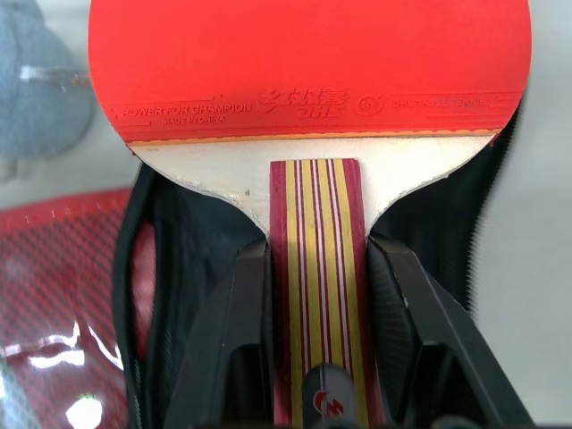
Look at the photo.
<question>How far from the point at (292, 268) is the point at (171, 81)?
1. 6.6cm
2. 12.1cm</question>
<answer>1</answer>
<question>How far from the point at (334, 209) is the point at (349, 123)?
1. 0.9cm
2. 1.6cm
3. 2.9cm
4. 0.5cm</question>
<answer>3</answer>
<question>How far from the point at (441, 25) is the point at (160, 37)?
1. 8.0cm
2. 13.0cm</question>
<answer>1</answer>
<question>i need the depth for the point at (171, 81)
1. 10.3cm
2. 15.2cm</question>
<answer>1</answer>
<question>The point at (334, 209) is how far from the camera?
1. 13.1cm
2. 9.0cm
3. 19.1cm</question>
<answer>2</answer>
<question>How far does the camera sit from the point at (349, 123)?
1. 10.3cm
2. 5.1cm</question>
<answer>1</answer>
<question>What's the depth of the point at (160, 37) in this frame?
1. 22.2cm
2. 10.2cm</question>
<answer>2</answer>
